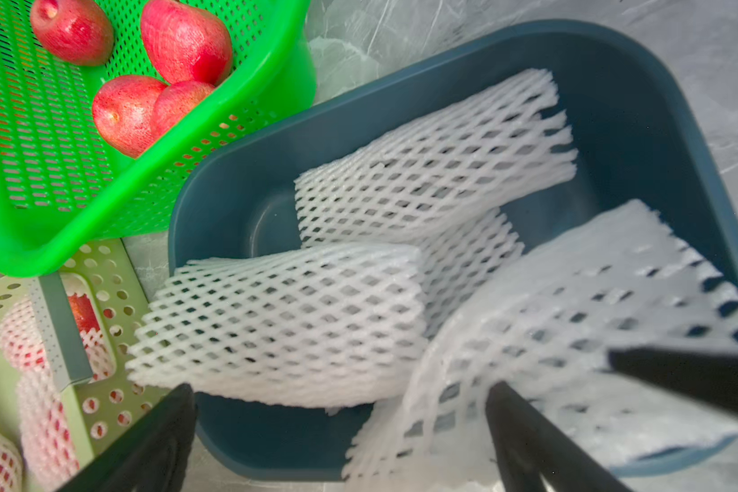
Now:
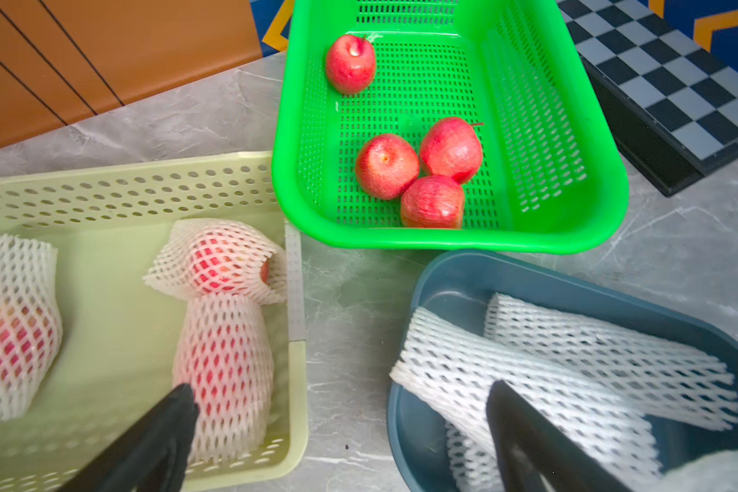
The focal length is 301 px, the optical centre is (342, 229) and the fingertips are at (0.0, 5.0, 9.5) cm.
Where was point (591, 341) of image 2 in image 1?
[381, 169]
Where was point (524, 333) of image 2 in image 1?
[322, 209]
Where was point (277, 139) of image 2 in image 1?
out of view
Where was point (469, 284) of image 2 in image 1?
[278, 181]
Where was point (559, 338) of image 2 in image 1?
[352, 189]
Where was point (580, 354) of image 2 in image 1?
[375, 196]
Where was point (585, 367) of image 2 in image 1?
[385, 209]
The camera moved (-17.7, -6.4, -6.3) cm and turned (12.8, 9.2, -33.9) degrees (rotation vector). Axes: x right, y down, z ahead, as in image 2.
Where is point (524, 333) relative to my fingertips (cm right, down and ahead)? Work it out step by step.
Same point in image 1: (322, 209)
Lens distortion: small
Without the rotation = (322, 209) rotated by (-12.8, -9.2, 33.9) degrees = (270, 251)
Parallax in x = 270 − 524 = -254 px
Pixels from centre = 270 − 342 = -72 px
Depth = (focal length × move right − pixels from centre × move ahead) / parallax = (301 × (-17.7) − (-72) × (-6.3)) / (-254) = (-5327.7 − 453.6) / (-254) = -5781.3 / (-254) = 22.8 cm
Right of the camera ≈ 13.9 cm
Down from the camera ≈ 7.4 cm
From the fingertips = (right, down, depth) − fingertips = (13.9, 7.4, 22.8) − (0.0, 5.0, 9.5) = (13.9, 2.4, 13.3) cm
Between the fingers? no
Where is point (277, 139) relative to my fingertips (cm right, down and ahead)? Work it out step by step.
Same point in image 1: out of view, so can't triangulate
Depth by eye ≈ 23.9 cm
Right of the camera ≈ -5.1 cm
Down from the camera ≈ -6.6 cm
From the fingertips = (right, down, depth) − fingertips = (-5.1, -6.6, 23.9) − (0.0, 5.0, 9.5) = (-5.1, -11.6, 14.4) cm
Between the fingers? no
